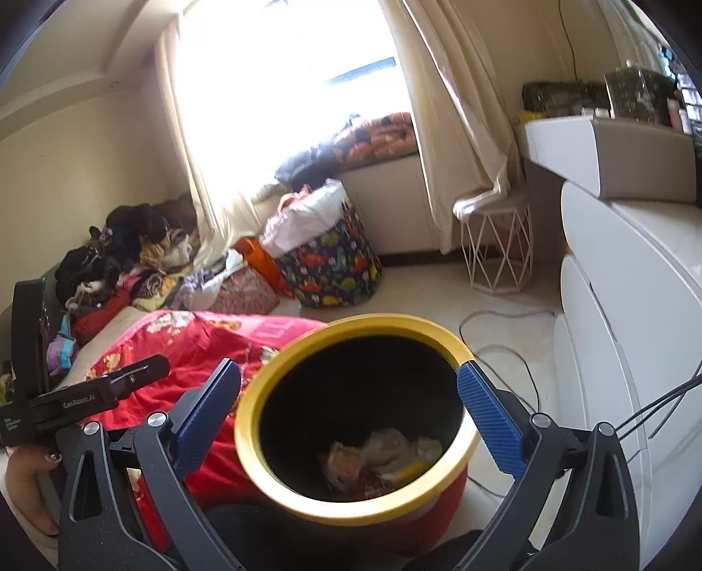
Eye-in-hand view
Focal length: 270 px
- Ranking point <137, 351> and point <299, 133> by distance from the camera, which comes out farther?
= point <299, 133>
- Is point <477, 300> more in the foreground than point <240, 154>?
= yes
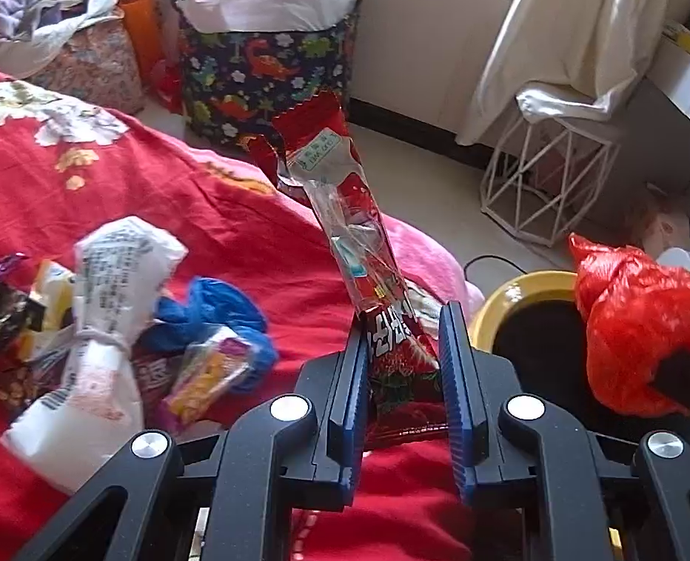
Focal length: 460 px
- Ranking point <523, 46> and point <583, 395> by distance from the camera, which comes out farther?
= point <523, 46>
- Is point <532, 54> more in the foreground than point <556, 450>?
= no
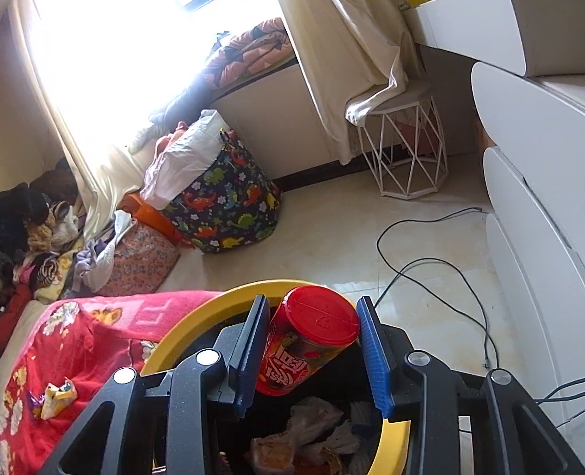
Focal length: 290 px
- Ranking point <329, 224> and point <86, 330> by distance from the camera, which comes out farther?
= point <329, 224>
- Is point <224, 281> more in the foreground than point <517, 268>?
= no
